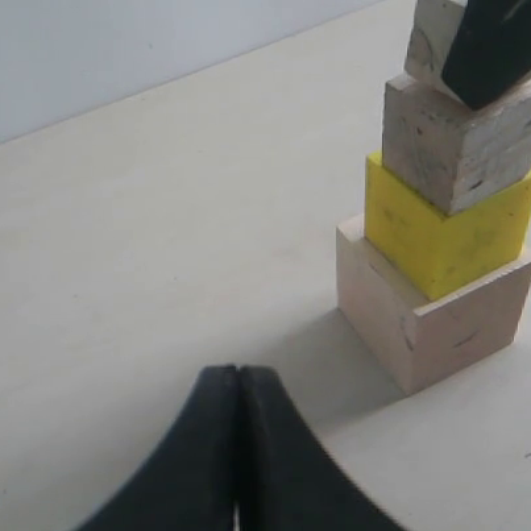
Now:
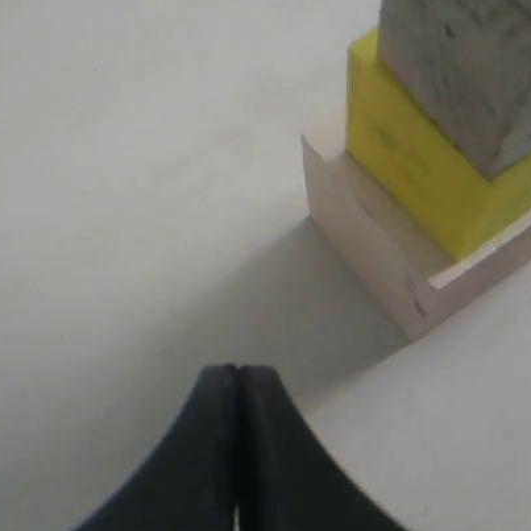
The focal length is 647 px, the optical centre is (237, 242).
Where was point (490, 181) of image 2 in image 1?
[448, 217]
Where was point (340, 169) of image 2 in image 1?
[360, 247]
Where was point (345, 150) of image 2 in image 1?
[364, 236]
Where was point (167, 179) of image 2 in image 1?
[233, 275]
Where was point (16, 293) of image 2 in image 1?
[112, 337]
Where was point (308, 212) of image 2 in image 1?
[337, 304]
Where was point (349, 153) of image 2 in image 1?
[366, 237]
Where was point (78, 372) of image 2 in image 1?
[151, 393]
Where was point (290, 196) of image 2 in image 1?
[322, 293]
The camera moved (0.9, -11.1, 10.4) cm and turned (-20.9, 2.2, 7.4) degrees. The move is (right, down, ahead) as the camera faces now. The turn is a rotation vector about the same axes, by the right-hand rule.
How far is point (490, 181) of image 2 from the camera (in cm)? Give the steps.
In image 1: (448, 217)
Lens distortion: small
Without the rotation = (448, 217) rotated by (20.9, -2.2, -7.4) degrees = (418, -61)
Parallax in y = -61 − 181 = -242 px
Pixels from centre = -61 − 242 = -303 px
Depth = (focal length × move down − pixels from centre × move ahead) / parallax = (647 × (-11.1) − (-303) × 10.4) / (-242) = (-7181.7 − (-3151.2)) / (-242) = -4030.5 / (-242) = 16.7 cm
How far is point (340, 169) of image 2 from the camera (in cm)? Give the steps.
In image 1: (360, 247)
Lens distortion: small
Without the rotation = (360, 247) rotated by (20.9, -2.2, -7.4) degrees = (326, -14)
Parallax in y = -14 − 169 = -183 px
Pixels from centre = -14 − 242 = -256 px
Depth = (focal length × move down − pixels from centre × move ahead) / parallax = (647 × (-11.1) − (-256) × 10.4) / (-183) = (-7181.7 − (-2662.4)) / (-183) = -4519.3 / (-183) = 24.7 cm
